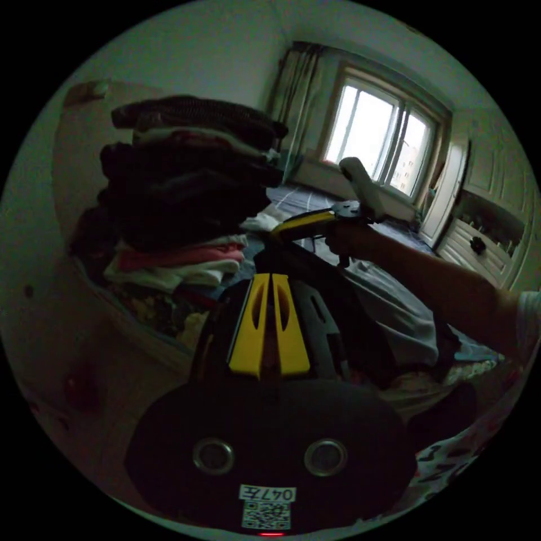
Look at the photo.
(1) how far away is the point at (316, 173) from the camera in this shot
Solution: 191.9 cm
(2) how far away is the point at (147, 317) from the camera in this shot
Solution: 27.7 cm
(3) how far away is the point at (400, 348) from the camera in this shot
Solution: 31.1 cm
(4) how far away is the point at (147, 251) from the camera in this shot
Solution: 28.2 cm
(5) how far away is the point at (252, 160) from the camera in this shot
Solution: 31.1 cm
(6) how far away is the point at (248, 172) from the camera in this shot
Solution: 31.0 cm
